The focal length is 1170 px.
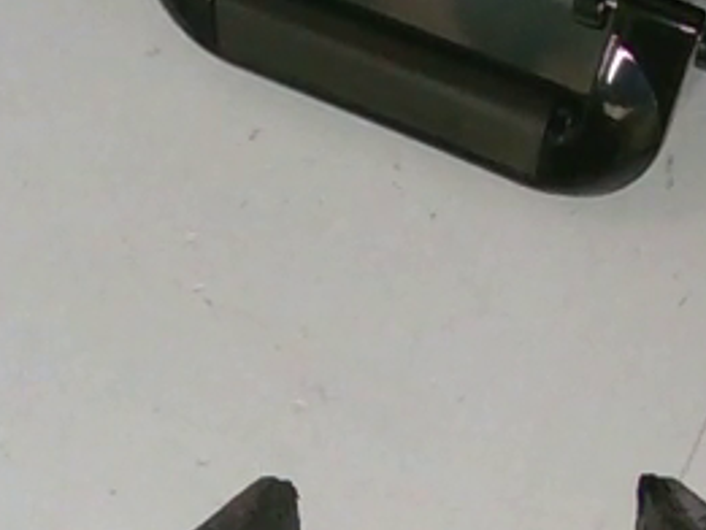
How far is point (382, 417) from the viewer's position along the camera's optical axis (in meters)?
0.305

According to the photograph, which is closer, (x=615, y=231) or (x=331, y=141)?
(x=615, y=231)

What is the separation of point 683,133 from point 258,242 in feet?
0.373

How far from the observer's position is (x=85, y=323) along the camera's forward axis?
0.335 metres

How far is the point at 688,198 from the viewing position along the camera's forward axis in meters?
0.275

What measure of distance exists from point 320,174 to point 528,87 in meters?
0.066

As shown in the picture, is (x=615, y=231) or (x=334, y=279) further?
(x=334, y=279)

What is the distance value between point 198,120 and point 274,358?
66 millimetres

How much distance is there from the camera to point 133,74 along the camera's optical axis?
12.80 inches

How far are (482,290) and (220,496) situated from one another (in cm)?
9.5

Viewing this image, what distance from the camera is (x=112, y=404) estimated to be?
33.3cm

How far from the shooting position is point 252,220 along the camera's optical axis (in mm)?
315

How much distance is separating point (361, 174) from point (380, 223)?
0.013 meters

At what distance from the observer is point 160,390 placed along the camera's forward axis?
328mm

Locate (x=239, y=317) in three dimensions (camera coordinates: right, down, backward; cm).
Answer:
(-3.0, 1.5, -31.8)

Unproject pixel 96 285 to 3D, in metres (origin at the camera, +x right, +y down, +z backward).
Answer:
(-0.071, 0.006, -0.333)

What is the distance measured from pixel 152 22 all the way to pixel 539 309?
0.422ft

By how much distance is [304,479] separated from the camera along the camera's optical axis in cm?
31.4

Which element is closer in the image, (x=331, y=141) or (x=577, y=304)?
(x=577, y=304)

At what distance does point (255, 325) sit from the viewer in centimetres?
31.7

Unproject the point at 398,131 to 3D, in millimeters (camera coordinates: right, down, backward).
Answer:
(12, -32, -286)
